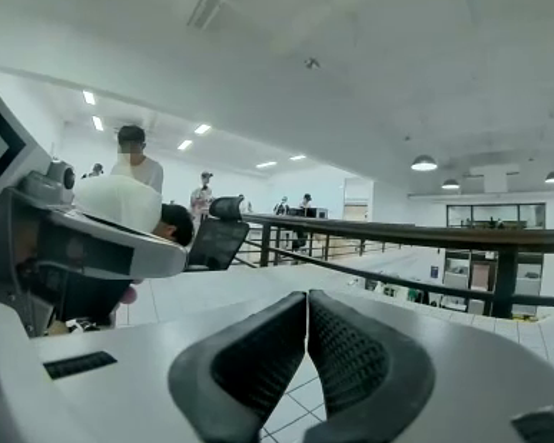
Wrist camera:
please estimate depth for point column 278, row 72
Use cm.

297.3 centimeters from the camera.

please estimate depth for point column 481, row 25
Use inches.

Roughly 48.9 inches.

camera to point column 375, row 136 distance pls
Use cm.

It's roughly 445.2 centimeters from the lens.

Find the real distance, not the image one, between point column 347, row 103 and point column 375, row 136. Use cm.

That's roughly 120.2 centimeters.

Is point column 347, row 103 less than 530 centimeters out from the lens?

yes

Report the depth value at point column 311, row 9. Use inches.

74.4 inches or so.

